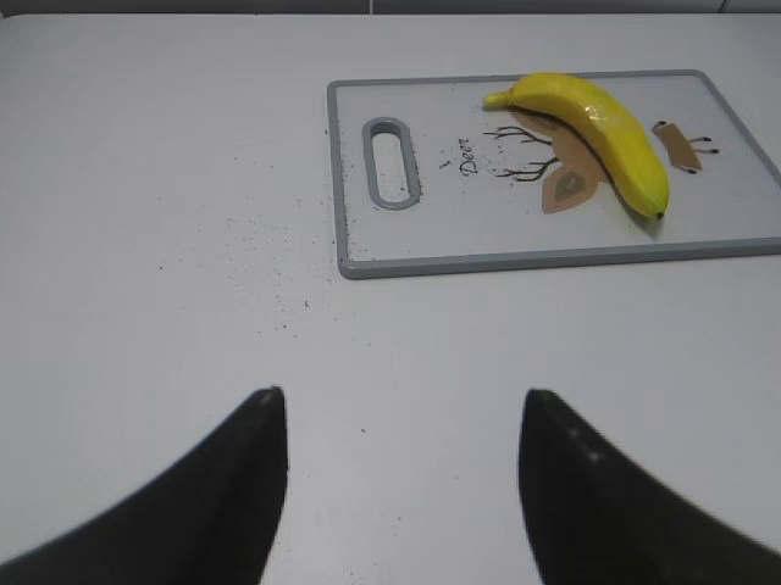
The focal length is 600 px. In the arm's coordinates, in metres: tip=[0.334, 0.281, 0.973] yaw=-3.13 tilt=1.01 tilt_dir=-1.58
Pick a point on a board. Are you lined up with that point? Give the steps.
Board: at (488, 239)
Going straight down, the gripper lands: below the image
Gap right in the image ≈ 0.071 m
Gap up in the image ≈ 0.240 m
Image right, in the arm's axes = (cos(yaw), sin(yaw)) = (cos(-3.13), sin(-3.13)) = (-1.000, -0.012)
Image up, in the arm's axes = (-sin(yaw), cos(yaw)) = (0.012, -1.000)
Move = gap right × image right + gap up × image up = 0.071 × (-1.000, -0.012) + 0.240 × (0.012, -1.000) = (-0.068, -0.241) m
Target = tip + move = (0.334, 0.281) + (-0.068, -0.241) = (0.266, 0.040) m
Distance to move = √((-0.068)² + (-0.241)²) = 0.250 m
Lined up (within 0.02 m)? 0.250 ≥ 0.02, so no
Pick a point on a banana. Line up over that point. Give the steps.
Banana: at (605, 135)
Going straight down, the gripper lands: below the image
Gap right in the image ≈ 0.164 m
Gap up in the image ≈ 0.322 m
Image right, in the arm's axes = (cos(yaw), sin(yaw)) = (cos(-3.13), sin(-3.13)) = (-1.000, -0.012)
Image up, in the arm's axes = (-sin(yaw), cos(yaw)) = (0.012, -1.000)
Move = gap right × image right + gap up × image up = 0.164 × (-1.000, -0.012) + 0.322 × (0.012, -1.000) = (-0.160, -0.324) m
Target = tip + move = (0.334, 0.281) + (-0.160, -0.324) = (0.174, -0.043) m
Distance to move = √((-0.160)² + (-0.324)²) = 0.361 m
Lined up to begin with (within 0.02 m)? 0.361 ≥ 0.02, so no
